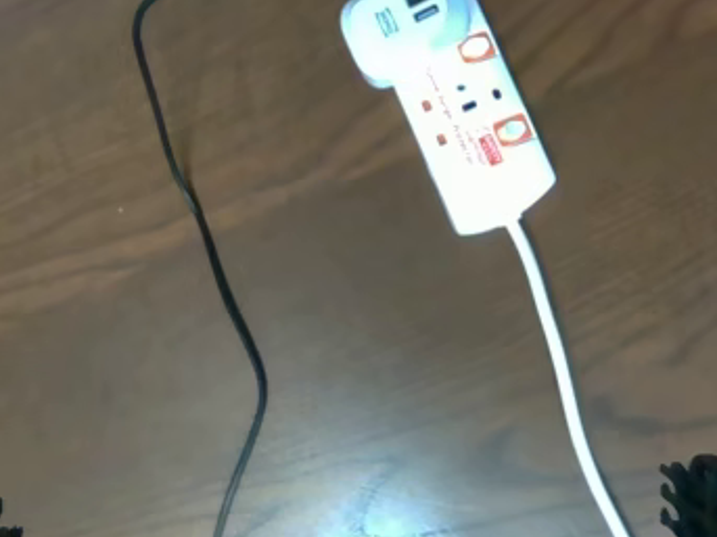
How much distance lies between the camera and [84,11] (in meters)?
0.46

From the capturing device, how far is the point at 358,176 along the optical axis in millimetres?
438

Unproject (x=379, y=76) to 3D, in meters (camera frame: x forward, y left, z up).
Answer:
(0.387, -0.011, 0.108)

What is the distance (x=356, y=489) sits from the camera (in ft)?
1.43

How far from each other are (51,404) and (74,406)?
0.02m

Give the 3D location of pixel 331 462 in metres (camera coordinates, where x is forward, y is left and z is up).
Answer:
(0.439, 0.018, -0.127)

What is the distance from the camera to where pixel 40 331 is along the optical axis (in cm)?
46.4

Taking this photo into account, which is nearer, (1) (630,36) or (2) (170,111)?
(1) (630,36)

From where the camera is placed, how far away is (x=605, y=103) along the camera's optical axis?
0.42m

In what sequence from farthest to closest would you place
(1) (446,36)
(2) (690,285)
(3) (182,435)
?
(3) (182,435)
(2) (690,285)
(1) (446,36)

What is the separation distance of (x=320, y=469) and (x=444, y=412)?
0.291 ft

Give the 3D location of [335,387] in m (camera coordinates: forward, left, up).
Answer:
(0.439, 0.016, -0.077)

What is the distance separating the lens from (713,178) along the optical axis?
0.41 m

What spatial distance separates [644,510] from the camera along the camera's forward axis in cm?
41.5

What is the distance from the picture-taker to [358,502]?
0.44 m

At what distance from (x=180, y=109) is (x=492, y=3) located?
0.694ft

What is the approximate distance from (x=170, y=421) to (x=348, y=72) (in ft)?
0.85

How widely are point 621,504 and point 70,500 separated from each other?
1.201 feet

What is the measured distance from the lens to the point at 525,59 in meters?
0.43

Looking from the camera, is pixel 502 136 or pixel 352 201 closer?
pixel 502 136

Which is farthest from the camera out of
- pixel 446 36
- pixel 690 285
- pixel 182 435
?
pixel 182 435

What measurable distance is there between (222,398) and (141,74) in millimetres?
227

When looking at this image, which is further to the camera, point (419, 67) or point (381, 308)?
point (381, 308)
